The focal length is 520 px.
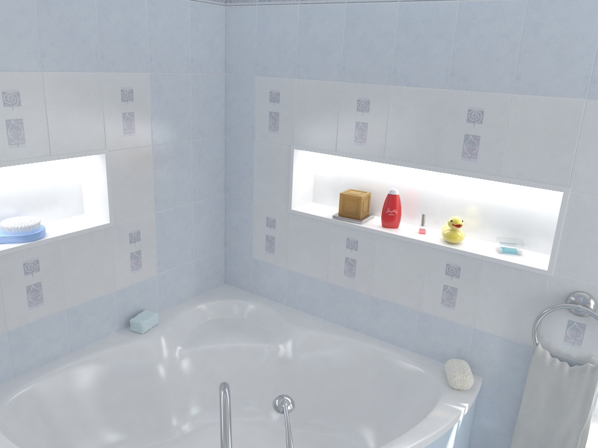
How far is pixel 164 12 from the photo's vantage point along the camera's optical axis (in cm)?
236

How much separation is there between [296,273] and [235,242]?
1.46ft

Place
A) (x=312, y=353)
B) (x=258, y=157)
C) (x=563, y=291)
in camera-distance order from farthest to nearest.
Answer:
(x=258, y=157) > (x=312, y=353) > (x=563, y=291)

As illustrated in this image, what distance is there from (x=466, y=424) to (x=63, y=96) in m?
2.14

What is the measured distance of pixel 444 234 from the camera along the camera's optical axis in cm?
229

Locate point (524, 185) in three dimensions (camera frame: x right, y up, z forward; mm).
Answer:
(875, 151, 2007)

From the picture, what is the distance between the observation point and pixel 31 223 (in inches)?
82.4

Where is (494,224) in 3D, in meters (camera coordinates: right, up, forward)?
(0.87, 0.00, 2.31)

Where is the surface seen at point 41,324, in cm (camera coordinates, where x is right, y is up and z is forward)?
(-109, -43, 219)

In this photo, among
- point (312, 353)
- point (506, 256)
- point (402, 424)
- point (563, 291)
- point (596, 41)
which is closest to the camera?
point (596, 41)

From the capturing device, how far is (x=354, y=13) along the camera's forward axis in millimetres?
2262

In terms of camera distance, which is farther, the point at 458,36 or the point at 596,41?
the point at 458,36

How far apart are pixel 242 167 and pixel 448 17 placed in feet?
4.28

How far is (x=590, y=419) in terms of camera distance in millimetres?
2044

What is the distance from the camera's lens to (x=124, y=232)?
2.44m

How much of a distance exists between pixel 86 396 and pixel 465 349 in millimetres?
1694

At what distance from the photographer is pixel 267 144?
270cm

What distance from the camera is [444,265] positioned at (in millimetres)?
2280

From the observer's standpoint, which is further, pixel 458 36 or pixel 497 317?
pixel 497 317

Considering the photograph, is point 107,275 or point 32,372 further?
point 107,275

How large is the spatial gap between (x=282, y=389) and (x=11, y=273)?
1.34 meters

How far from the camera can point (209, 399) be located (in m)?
2.59

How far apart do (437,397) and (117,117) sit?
1.84 metres
